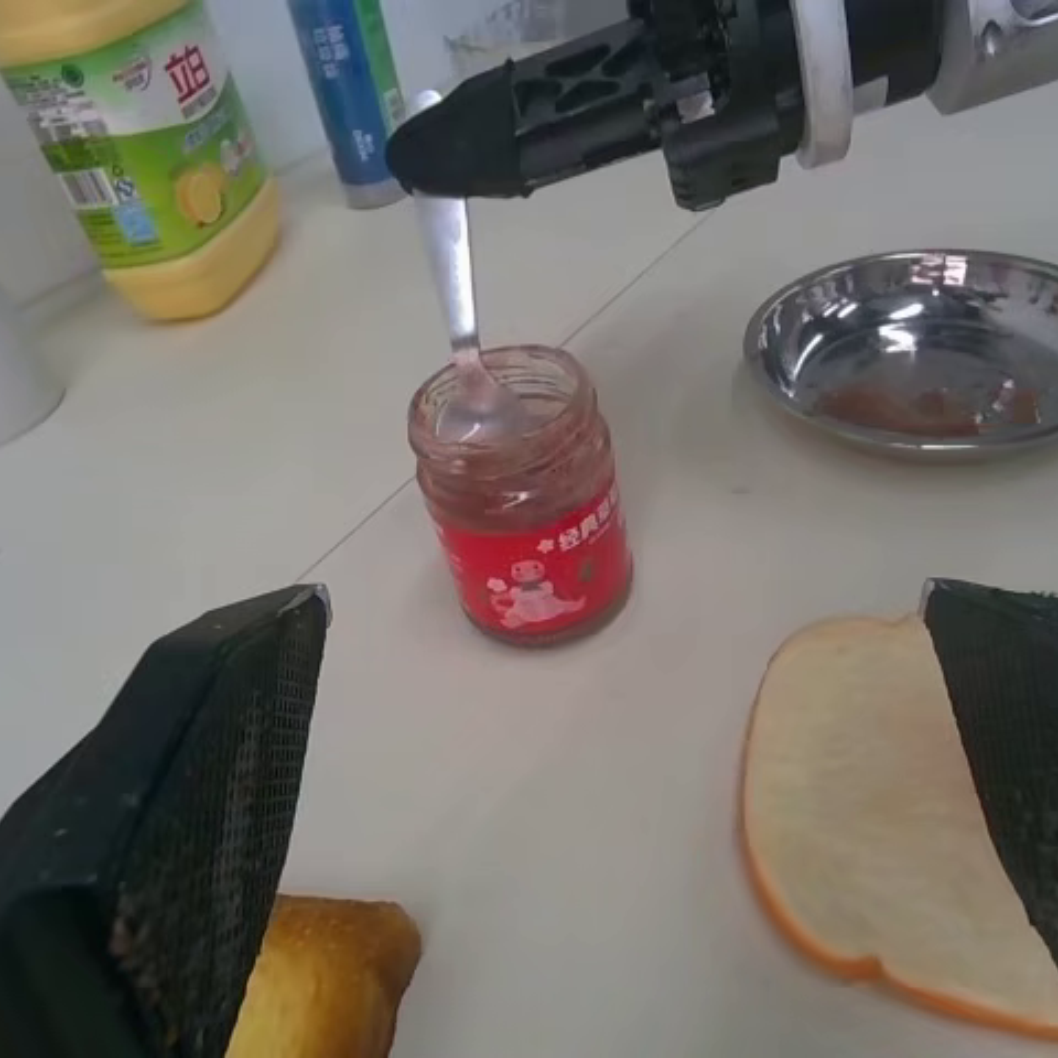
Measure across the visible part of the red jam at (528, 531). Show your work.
Real size ≈ 8.8 cm
Edges: (492, 350), (550, 642)
Apparent size = √((550 − 492)² + (642 − 350)²) = 298 px
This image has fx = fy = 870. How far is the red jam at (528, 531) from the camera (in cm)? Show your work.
Depth = focal length × real size ÷ apparent size = 870 × 8.8 ÷ 298 = 25.7 cm
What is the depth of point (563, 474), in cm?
23.2
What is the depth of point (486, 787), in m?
0.240
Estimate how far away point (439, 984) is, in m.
0.201
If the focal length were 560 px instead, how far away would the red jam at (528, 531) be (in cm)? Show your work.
Depth = focal length × real size ÷ apparent size = 560 × 8.8 ÷ 298 = 16.5 cm
